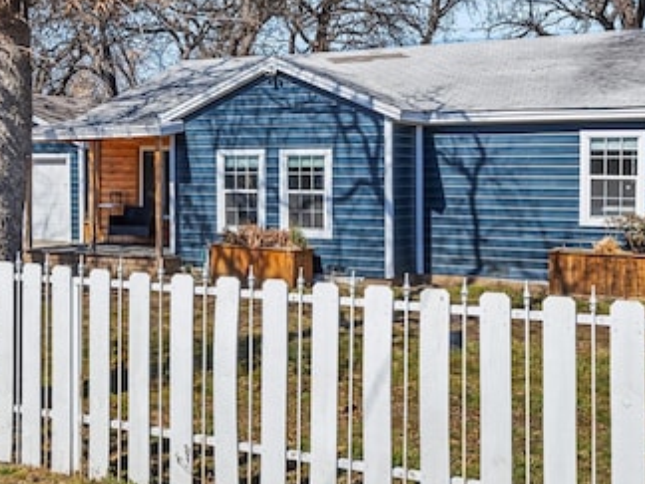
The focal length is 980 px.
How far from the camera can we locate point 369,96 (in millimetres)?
15719

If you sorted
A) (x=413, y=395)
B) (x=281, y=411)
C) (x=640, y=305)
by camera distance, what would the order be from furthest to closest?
(x=413, y=395)
(x=281, y=411)
(x=640, y=305)

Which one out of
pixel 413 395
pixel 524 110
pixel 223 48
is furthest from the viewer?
pixel 223 48

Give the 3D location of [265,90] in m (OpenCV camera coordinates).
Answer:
(-0.99, -2.64, 16.96)

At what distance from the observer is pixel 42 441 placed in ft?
19.1

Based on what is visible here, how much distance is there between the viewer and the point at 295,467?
19.0 ft

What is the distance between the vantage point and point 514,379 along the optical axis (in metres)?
8.24

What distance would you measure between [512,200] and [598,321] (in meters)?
11.7

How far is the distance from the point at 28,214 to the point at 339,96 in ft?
20.6

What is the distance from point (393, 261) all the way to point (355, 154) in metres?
1.86

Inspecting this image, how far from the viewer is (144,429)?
5.37 meters

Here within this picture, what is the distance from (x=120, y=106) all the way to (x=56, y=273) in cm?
1511

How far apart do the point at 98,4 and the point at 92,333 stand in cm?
331

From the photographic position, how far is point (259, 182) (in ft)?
56.1

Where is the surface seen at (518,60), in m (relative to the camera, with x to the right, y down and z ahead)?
(3.69, -3.42, 18.57)

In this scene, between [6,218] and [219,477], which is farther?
[6,218]

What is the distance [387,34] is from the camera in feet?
104

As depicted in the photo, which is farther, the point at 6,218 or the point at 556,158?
the point at 556,158

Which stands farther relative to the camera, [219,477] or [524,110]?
[524,110]

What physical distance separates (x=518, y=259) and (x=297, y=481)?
11447mm

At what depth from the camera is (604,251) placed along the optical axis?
14.5 meters

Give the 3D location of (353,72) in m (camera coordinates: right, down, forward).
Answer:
(0.58, -3.20, 18.44)

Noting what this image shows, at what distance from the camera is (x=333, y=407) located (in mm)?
4859
